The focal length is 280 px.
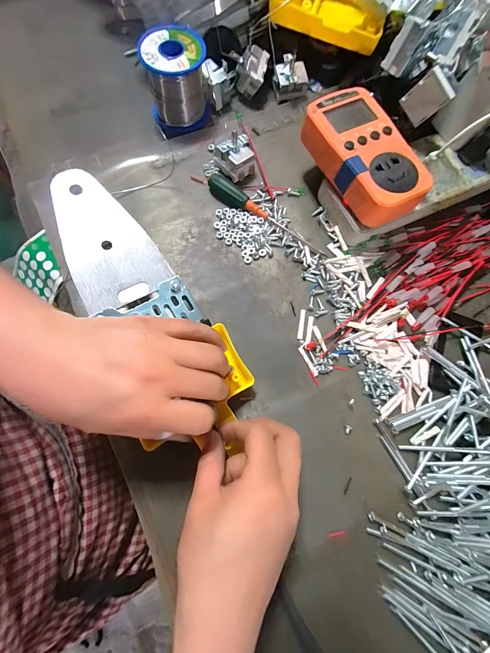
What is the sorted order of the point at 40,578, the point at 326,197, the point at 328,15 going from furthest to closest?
the point at 328,15
the point at 326,197
the point at 40,578

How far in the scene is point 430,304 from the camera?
0.275m

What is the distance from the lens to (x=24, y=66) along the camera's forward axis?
0.349 meters

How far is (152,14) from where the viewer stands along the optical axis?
302mm

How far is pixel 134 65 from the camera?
0.350m

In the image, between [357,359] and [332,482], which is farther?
[357,359]

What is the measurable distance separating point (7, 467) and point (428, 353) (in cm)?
35.7

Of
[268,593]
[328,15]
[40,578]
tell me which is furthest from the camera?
[328,15]

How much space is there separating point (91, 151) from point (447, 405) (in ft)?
1.441

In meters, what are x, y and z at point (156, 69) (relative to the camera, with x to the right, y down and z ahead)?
(-0.086, -0.250, 0.274)

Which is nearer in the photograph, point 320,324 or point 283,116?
point 320,324

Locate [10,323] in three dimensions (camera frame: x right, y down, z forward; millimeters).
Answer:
(-138, -2, 165)

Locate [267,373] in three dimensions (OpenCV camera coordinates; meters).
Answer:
(0.021, 0.043, 0.256)

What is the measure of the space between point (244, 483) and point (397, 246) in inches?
10.42

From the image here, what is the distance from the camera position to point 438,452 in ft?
0.793

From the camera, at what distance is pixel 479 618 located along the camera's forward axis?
20.8 centimetres

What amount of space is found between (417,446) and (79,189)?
35.3 cm

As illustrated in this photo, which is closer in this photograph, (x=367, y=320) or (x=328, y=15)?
(x=367, y=320)

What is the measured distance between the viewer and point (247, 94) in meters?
0.341

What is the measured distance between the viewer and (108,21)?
37.4cm

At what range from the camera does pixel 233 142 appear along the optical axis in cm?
29.0

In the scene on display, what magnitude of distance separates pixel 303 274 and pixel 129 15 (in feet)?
1.382

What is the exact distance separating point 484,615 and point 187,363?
28.9cm
